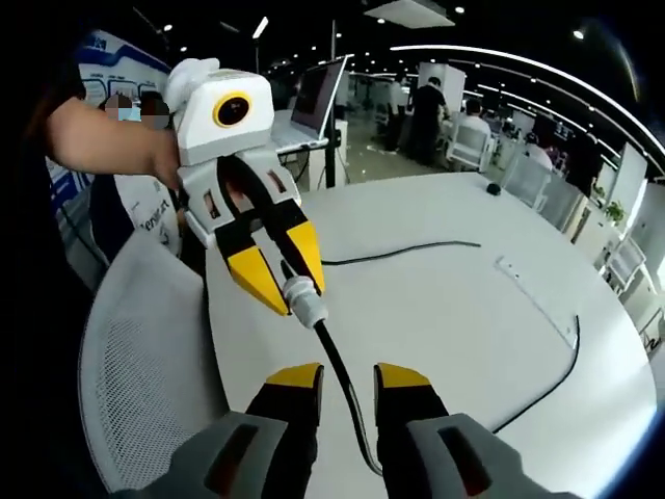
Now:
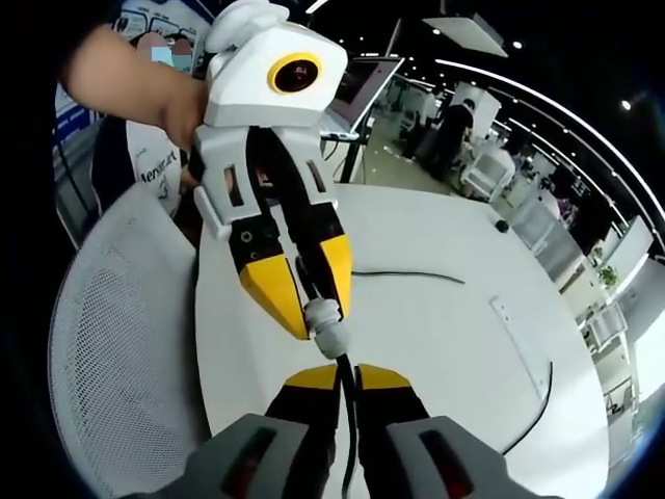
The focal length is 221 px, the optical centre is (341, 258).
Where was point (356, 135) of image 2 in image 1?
[326, 140]
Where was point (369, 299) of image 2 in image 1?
[371, 285]
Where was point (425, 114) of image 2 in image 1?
[395, 104]
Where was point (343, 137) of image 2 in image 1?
[314, 145]
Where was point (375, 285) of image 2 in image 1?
[374, 271]
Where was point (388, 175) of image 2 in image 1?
[378, 172]
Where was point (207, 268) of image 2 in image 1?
[216, 291]
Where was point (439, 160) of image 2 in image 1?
[421, 145]
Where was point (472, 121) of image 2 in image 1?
[443, 97]
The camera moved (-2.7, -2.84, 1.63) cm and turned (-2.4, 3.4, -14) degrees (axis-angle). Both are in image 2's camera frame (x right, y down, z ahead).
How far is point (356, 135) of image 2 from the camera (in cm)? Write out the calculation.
Same point in image 1: (326, 140)
Lens distortion: too large to triangulate
Depth by eye ≈ 48.7 cm
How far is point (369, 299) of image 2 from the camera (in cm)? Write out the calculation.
Same point in image 1: (371, 285)
Lens distortion: small
Without the rotation = (371, 285) rotated by (2.4, -3.4, 14) degrees = (352, 280)
Disparity in y = 280 - 299 = -19 px
Pixels from centre = 280 - 258 = 22 px
Depth = (focal length · move down - pixels from centre · move ahead) / disparity = (221 · (-2.84) - 22 · 1.63) / (-19) = (-627.64 - 35.86) / (-19) = -663.5 / (-19) = 34.9 cm
